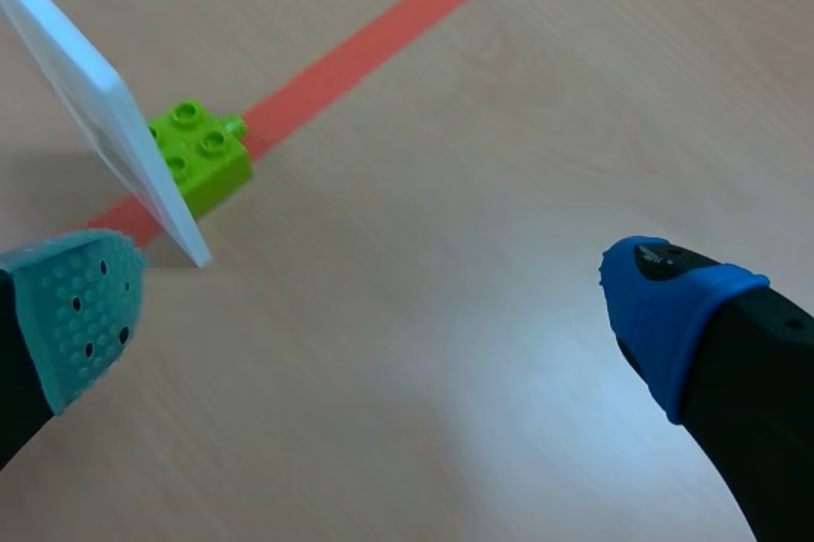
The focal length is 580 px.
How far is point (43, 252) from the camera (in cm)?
8.7
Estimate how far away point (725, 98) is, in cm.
25.8
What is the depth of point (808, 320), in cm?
7.7
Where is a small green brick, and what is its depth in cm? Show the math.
Pixel: (200, 150)
Opposite edges: (184, 101), (229, 192)
Size in the image = sqrt((229 - 184)^2 + (192 - 101)^2) = 102 px
Physical size ≈ 3.8 cm
Distance = focal length * physical size / size in the image = 580 * 3.8 / 102 = 21.6 cm
